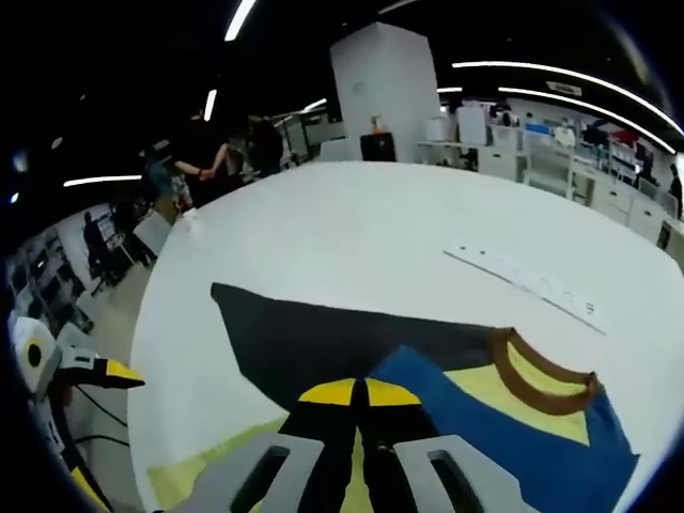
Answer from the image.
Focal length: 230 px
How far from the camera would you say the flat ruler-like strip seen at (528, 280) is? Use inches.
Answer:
Seen from the camera, the flat ruler-like strip seen at (528, 280) lies at a depth of 10.1 in.
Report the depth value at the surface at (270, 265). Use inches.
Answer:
Looking through the camera, the surface at (270, 265) is about 16.0 in away.
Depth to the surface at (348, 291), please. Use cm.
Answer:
Relative to the camera, the surface at (348, 291) sits at a depth of 31.0 cm.
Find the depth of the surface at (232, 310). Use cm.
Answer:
The surface at (232, 310) has a depth from the camera of 30.2 cm.
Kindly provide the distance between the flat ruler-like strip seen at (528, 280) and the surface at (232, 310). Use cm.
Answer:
The 3D distance between the flat ruler-like strip seen at (528, 280) and the surface at (232, 310) comes to 43.6 cm.
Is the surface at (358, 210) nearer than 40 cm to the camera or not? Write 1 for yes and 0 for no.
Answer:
0
